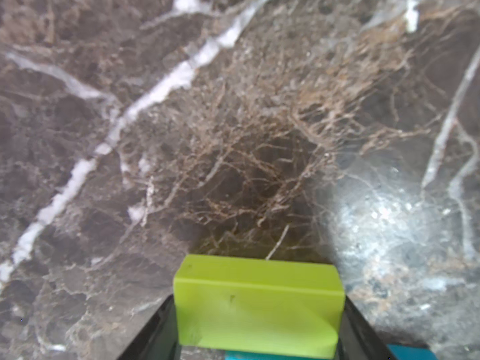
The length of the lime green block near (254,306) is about 6.0 cm.
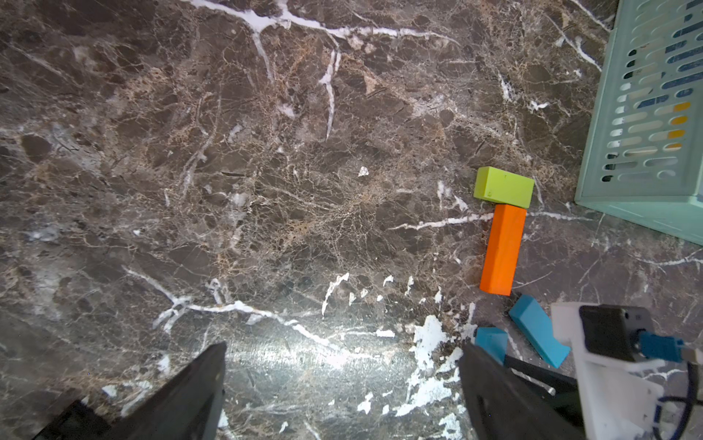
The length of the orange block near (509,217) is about 8.9 cm.
